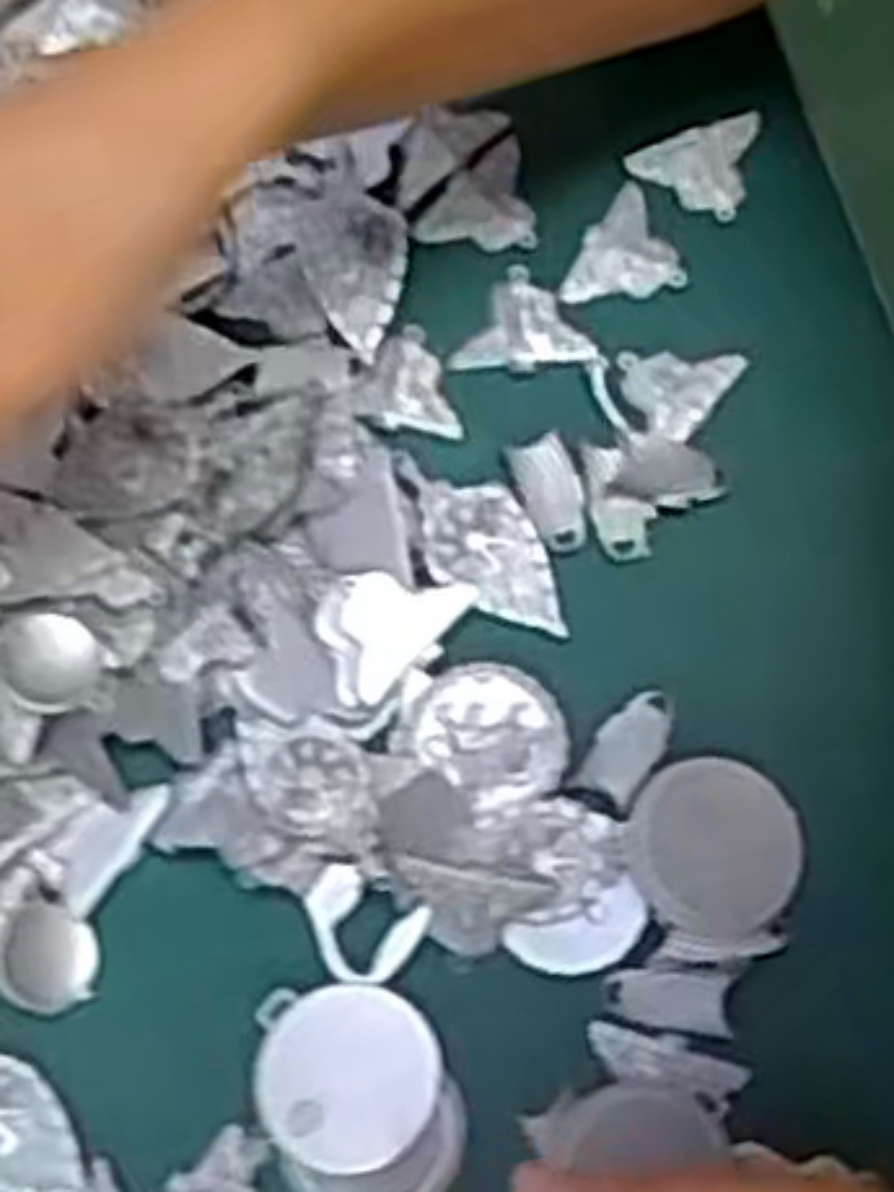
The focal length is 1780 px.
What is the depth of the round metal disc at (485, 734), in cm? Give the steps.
Edges: (404, 734), (568, 734)
Physical size ≈ 3.9 cm
Size in pixels = 568 − 404 = 164 px
Depth = focal length × physical size / size in pixels = 1780 × 3.9 / 164 = 42.3 cm
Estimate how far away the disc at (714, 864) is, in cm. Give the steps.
Edges: (718, 756), (718, 947)
Physical size ≈ 4.4 cm
Size in pixels = 947 − 756 = 191 px
Depth = focal length × physical size / size in pixels = 1780 × 4.4 / 191 = 41.0 cm
